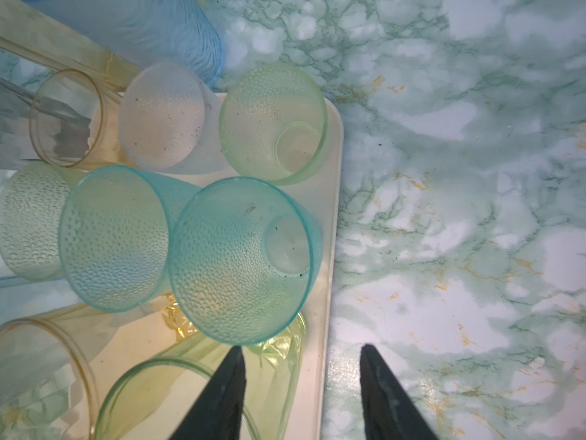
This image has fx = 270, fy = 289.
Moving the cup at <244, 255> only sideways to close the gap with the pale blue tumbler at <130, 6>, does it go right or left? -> Left
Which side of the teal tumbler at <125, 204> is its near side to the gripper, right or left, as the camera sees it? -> Right
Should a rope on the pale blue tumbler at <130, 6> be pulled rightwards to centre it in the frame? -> Yes
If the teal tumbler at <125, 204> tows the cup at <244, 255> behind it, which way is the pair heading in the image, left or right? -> Left
